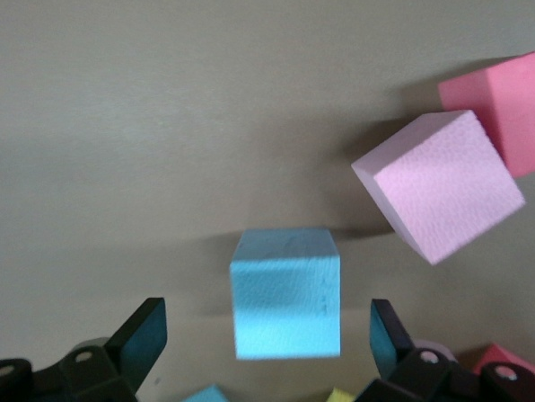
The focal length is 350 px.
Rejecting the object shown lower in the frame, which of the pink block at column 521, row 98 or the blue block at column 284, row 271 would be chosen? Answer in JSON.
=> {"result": "the pink block"}
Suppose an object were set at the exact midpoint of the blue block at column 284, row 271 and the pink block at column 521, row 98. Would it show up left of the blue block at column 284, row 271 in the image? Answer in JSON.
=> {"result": "no"}
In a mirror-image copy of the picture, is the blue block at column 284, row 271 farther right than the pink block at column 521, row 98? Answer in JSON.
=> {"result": "yes"}
